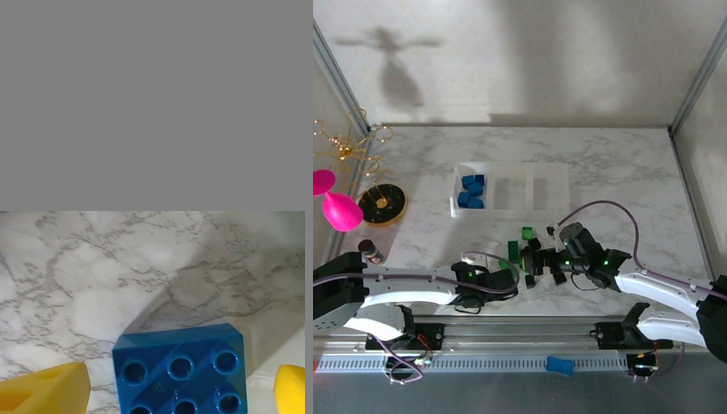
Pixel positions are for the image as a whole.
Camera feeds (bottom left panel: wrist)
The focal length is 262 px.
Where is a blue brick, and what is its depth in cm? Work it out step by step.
Location: (180, 385)
Edge pixels: (116, 383), (244, 369)
Size in the image = sqrt((244 - 116)^2 + (383 - 369)^2) = 129 px
Physical size ≈ 4.6 cm
Depth = focal length * physical size / size in the image = 262 * 4.6 / 129 = 9.3 cm
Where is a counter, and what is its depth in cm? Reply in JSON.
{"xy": [67, 236], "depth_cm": 10.4}
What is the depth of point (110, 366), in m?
0.112
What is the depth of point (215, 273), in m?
0.110
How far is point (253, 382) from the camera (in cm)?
11.7
